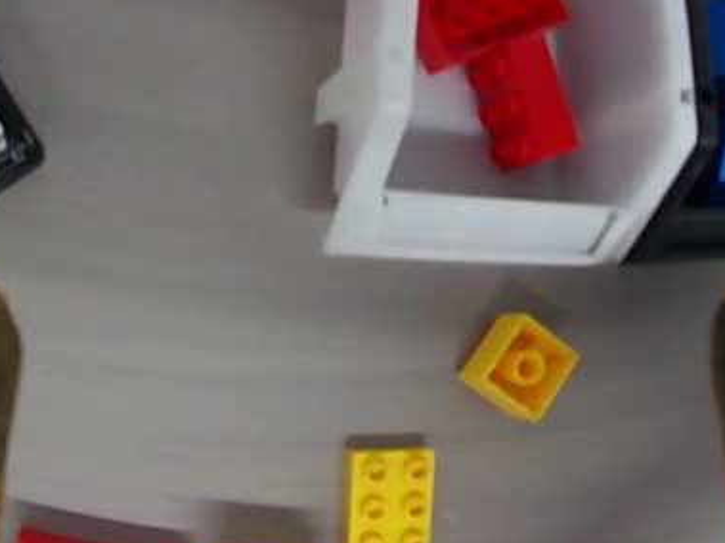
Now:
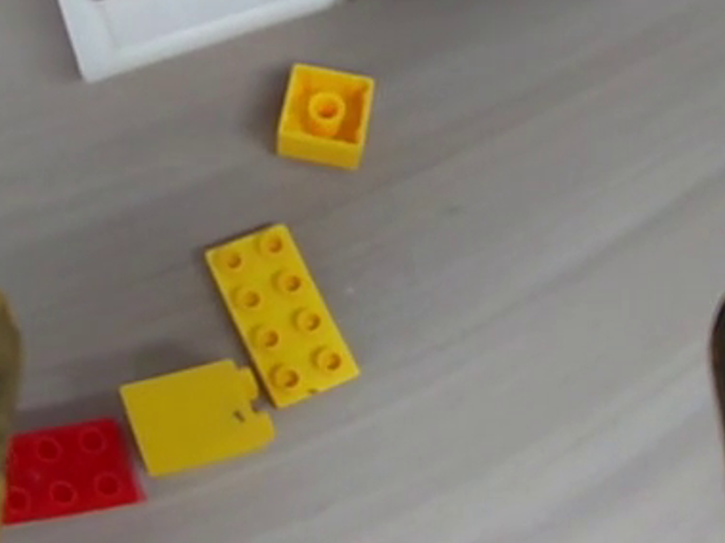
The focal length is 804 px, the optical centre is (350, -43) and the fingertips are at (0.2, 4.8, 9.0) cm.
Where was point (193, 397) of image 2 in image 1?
out of view
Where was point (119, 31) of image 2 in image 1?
[392, 227]
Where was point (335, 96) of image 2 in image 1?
[540, 358]
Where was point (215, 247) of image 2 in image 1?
[367, 449]
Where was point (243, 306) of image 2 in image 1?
[365, 514]
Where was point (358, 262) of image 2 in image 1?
[482, 514]
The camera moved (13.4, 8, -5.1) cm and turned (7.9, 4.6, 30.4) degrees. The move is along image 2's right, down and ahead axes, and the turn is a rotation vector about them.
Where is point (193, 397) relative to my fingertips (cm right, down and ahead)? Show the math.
Same point in image 1: out of view, so can't triangulate
Depth: about 21.8 cm
Right of the camera: about -4.9 cm
Down from the camera: about 13.8 cm
From the fingertips = (right, down, depth) - fingertips = (-4.9, 13.8, 21.8) - (0.2, 4.8, 9.0) = (-5.1, 9.0, 12.8) cm
Between the fingers? no
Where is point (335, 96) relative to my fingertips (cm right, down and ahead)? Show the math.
Same point in image 1: (540, 358)
Lens distortion: too large to triangulate
Depth: about 30.6 cm
Right of the camera = (x - centre x) * depth / focal length = (335 - 350) * 30.6 / 804 = -0.6 cm
Down from the camera = (y - centre y) * depth / focal length = (96 - (-43)) * 30.6 / 804 = 5.3 cm
From the fingertips = (right, down, depth) - fingertips = (-0.6, 5.3, 30.6) - (0.2, 4.8, 9.0) = (-0.8, 0.5, 21.6) cm
Between the fingers? no
